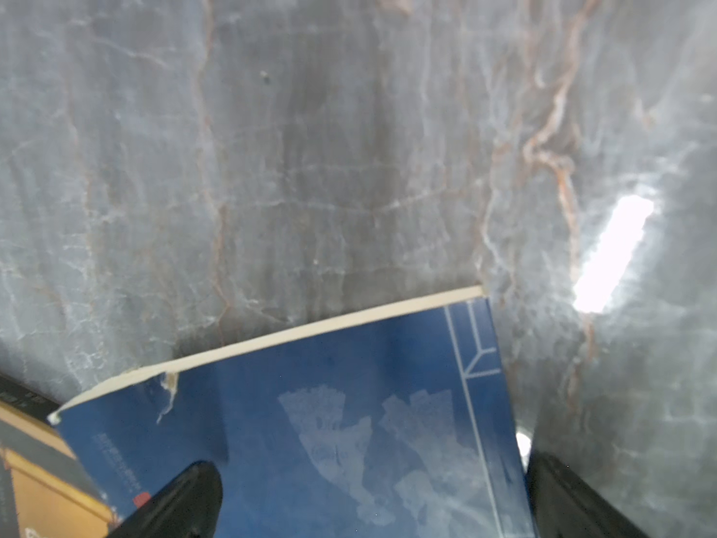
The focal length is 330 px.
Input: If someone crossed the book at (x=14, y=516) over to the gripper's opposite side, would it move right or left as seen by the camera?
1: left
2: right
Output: 2
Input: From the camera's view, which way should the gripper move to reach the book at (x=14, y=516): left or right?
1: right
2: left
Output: 2
